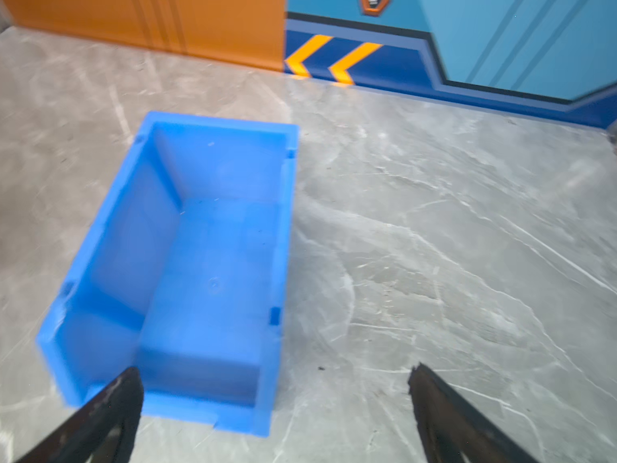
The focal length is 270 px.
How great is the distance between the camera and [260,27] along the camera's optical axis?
45.6 cm

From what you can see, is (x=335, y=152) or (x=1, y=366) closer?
(x=1, y=366)

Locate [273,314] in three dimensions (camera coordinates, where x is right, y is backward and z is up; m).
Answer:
(-0.024, -0.177, -0.051)

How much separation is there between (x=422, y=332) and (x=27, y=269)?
441mm

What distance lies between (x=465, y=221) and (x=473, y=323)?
0.404ft

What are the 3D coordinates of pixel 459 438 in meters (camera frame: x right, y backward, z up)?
(0.038, -0.076, -0.050)

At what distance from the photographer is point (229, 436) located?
23.4cm

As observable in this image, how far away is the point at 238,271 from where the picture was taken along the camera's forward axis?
301 millimetres

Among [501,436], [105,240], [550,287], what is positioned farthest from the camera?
[550,287]

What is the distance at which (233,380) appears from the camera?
0.253 meters

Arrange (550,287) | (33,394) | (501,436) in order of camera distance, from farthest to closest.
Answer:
(550,287) → (33,394) → (501,436)

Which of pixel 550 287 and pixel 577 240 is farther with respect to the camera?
pixel 577 240

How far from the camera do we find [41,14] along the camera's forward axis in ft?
1.568

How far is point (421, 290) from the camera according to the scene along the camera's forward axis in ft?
1.053

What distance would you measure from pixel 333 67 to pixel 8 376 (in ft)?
1.937

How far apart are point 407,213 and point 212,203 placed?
0.254 meters

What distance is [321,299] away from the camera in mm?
301

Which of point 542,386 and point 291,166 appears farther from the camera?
point 542,386

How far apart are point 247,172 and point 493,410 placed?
1.068 feet

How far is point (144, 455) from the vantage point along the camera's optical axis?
219 mm

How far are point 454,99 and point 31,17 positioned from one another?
85.7 cm

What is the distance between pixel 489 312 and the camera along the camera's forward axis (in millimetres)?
319

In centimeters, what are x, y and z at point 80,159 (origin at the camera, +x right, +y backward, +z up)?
(-32.8, -34.7, 9.6)
